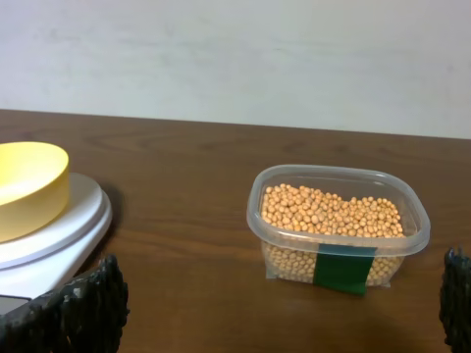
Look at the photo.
(1) To tow the scale at (18, 269) toward the nearer side edge of the picture, do you pull it right?
Solution: no
(2) If x were measured rightward from the left edge, which of the scale at (18, 269) and the image centre would have the higher x, the object or the centre?
Solution: the centre
